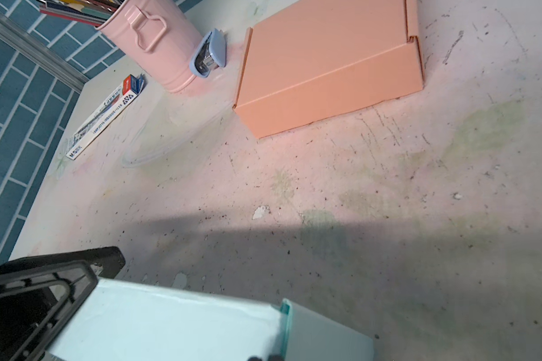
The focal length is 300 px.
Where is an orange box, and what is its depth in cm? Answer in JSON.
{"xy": [333, 55], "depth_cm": 22.6}
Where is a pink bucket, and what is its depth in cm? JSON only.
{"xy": [149, 29], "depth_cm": 37.0}
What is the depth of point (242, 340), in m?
0.105
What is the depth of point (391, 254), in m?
0.191
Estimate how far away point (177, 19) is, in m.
0.390
